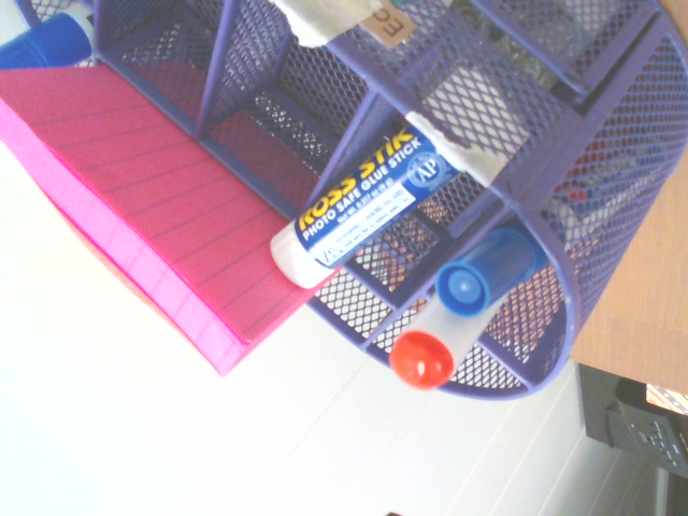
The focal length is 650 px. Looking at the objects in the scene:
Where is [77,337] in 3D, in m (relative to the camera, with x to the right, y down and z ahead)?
(-0.116, 0.037, 0.285)

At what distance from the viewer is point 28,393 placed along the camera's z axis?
0.275 metres

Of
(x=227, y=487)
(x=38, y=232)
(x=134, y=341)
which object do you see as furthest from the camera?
(x=227, y=487)

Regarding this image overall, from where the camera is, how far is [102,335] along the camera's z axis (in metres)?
0.295

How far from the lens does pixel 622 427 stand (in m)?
0.872

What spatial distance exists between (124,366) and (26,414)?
0.046m

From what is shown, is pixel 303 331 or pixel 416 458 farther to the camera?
pixel 416 458

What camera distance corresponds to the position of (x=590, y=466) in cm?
108.5

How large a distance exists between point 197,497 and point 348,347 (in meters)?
0.135

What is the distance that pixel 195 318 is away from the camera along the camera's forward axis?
17.7cm

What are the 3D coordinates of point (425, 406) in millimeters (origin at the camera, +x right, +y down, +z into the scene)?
(67, 131, 554)

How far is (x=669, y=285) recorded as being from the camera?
274 millimetres

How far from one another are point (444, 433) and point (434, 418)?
0.113 ft

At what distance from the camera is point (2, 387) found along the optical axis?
10.47 inches

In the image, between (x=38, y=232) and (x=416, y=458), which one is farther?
(x=416, y=458)

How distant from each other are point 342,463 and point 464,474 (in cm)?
23.8

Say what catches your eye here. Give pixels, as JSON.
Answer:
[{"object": "blue-capped pen", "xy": [481, 282]}, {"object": "holder", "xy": [586, 205]}, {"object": "glue stick", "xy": [364, 200]}, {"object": "marker", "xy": [421, 358]}, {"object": "pink notepad", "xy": [152, 205]}]

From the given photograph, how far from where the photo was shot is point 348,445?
0.476m
